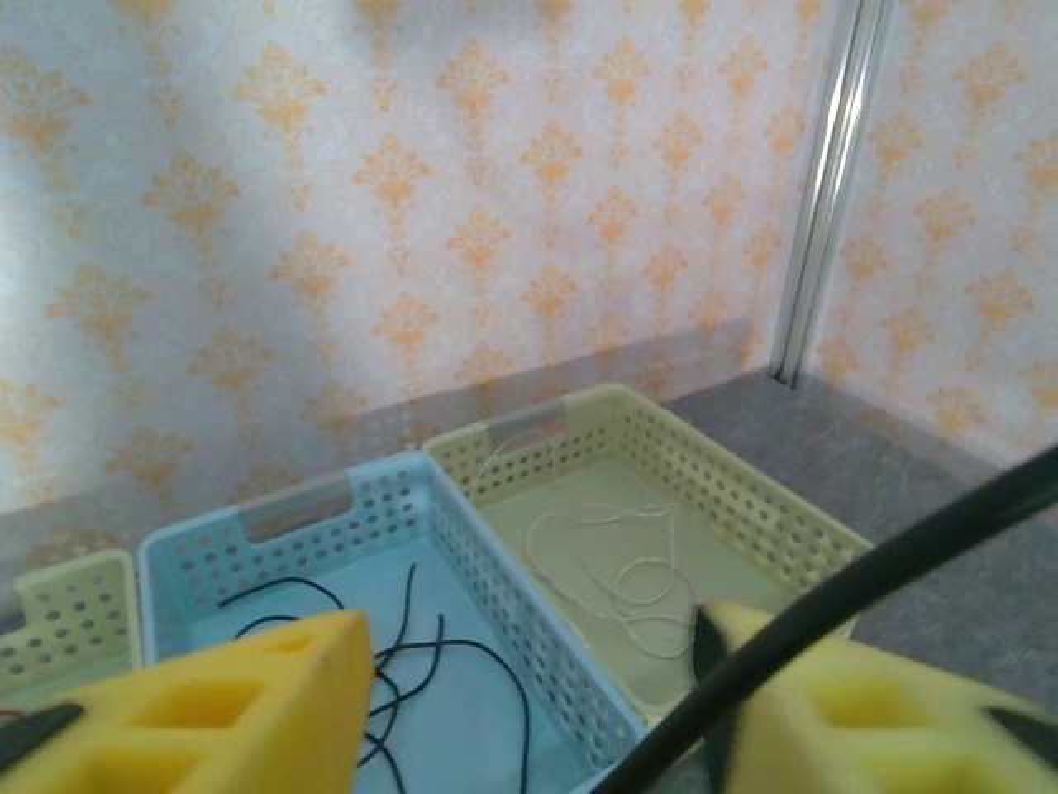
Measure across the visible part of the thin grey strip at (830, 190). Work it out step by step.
Physical size ≈ 4.5 cm
Endpoints: (805, 185), (847, 195)
Size in the image = sqrt((847 - 805)^2 + (195 - 185)^2) = 43 px
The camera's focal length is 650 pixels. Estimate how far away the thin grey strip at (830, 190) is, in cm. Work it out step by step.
Depth = focal length * physical size / size in the image = 650 * 4.5 / 43 = 68.0 cm
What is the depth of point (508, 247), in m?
0.57
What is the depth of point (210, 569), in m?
0.46
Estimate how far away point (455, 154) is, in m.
0.51
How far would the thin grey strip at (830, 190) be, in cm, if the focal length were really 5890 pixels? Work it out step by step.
Depth = focal length * physical size / size in the image = 5890 * 4.5 / 43 = 616.4 cm
